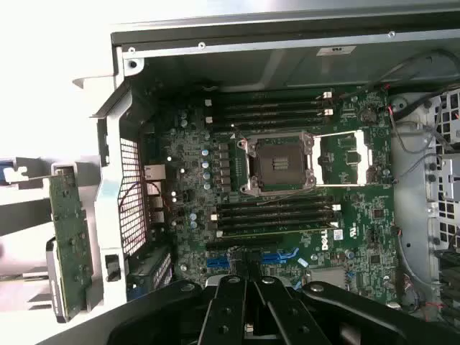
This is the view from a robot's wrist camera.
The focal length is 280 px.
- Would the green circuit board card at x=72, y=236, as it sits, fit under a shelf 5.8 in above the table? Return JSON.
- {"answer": true}
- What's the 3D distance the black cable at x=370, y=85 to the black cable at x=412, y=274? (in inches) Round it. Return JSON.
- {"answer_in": 10}
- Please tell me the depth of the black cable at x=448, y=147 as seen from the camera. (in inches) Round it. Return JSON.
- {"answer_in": 13}
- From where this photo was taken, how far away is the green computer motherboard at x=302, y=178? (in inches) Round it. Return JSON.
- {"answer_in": 14}
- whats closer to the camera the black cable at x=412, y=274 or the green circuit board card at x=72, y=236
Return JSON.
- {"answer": "green circuit board card"}
